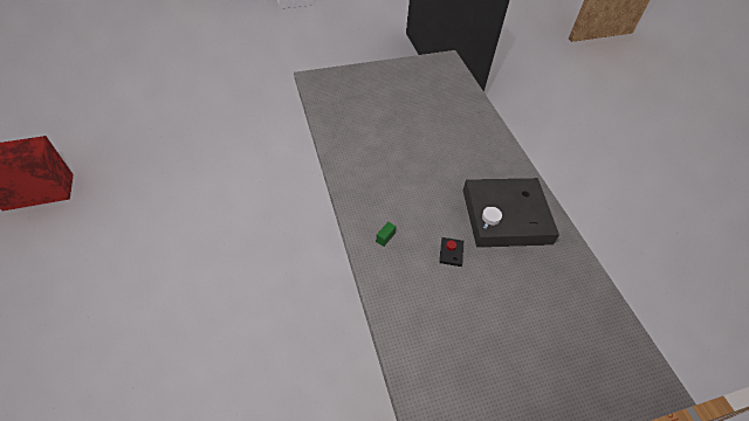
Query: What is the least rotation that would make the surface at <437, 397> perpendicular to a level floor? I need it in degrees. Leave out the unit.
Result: 90
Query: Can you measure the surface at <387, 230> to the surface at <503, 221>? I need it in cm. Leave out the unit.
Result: 29.5
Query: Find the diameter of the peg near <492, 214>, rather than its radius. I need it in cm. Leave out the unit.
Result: 4.7
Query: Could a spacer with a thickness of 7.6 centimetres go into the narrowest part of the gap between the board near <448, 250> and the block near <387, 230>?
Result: yes
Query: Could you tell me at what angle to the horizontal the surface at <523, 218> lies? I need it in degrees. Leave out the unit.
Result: 1
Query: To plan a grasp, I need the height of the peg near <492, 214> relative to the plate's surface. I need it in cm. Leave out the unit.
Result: 1.5
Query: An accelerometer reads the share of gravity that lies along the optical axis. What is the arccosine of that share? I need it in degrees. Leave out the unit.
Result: 38
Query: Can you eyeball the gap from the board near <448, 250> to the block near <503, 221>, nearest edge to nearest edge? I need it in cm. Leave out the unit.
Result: 3.2
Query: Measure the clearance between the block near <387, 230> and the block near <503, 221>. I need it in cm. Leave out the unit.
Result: 20.3
